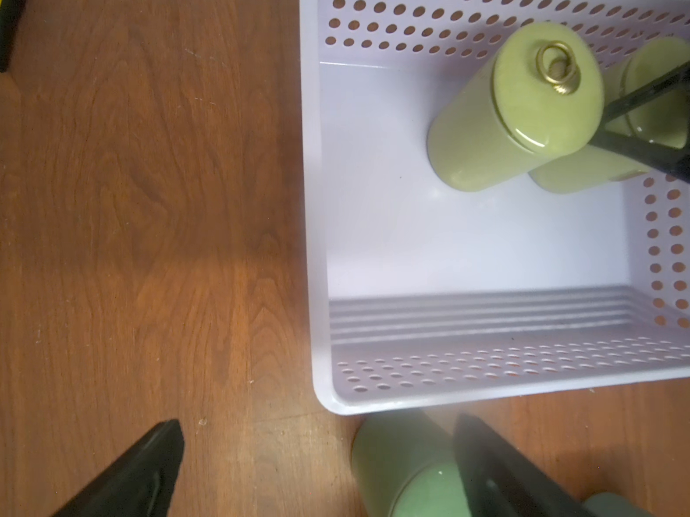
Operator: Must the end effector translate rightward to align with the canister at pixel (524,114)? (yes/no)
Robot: Yes
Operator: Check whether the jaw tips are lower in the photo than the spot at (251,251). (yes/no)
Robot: Yes
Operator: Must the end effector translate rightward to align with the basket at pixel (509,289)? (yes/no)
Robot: Yes
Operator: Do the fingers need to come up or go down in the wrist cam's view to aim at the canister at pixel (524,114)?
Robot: up
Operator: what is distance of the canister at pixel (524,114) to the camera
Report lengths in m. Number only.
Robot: 0.181
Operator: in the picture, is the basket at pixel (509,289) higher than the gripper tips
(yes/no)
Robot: Yes
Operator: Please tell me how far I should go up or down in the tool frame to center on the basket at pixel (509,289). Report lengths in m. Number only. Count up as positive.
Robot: -0.056
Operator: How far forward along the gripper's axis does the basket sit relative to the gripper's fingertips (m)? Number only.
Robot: 0.166
